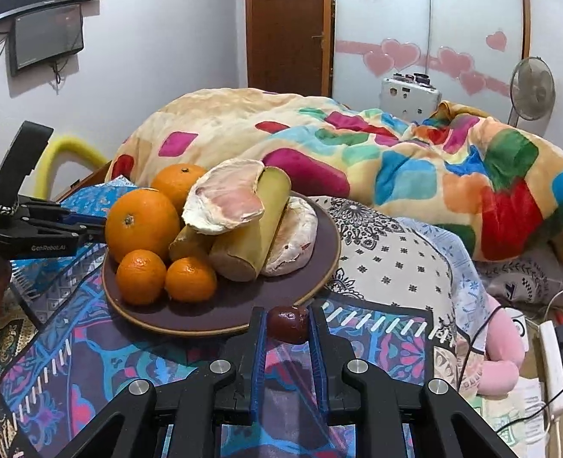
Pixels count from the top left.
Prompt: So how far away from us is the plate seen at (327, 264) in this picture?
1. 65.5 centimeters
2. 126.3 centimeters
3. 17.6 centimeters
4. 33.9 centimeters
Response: 3. 17.6 centimeters

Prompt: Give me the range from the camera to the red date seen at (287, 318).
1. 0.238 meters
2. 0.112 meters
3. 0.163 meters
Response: 2. 0.112 meters

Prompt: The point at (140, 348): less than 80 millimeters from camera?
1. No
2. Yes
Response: 1. No

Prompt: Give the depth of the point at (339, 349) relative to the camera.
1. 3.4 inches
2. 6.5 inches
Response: 1. 3.4 inches

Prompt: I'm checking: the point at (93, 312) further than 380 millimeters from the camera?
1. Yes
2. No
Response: 2. No

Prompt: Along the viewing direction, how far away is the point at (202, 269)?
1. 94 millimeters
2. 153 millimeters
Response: 2. 153 millimeters

